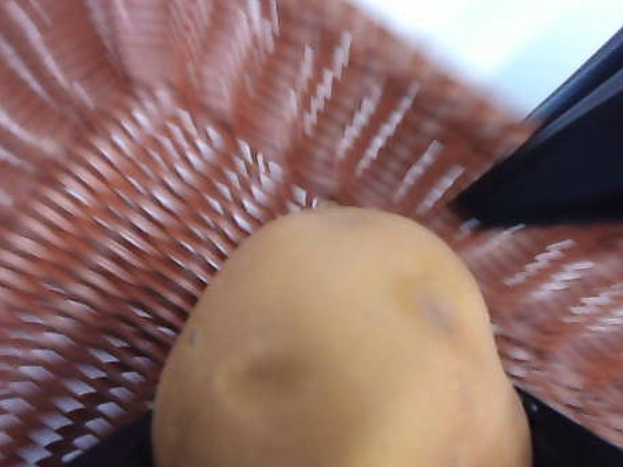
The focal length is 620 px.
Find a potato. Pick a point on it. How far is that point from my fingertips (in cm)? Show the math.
Where the fingertips would meet: pixel (349, 409), depth ≈ 13.3 cm
Potato: pixel (343, 444), depth ≈ 8.0 cm
Ahead = object depth - fingertip depth = 8.0 - 13.3 = -5.3 cm
Right of the fingertips ≈ -0.1 cm
Down from the fingertips ≈ -0.6 cm
Straight-line distance = sqrt(ahead^2 + right^2 + down^2) = sqrt((-5.3)^2 + (-0.1)^2 + (-0.6)^2) = 5.3 cm
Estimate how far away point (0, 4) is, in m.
0.169
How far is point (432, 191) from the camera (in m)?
0.200
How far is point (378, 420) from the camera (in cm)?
8.1
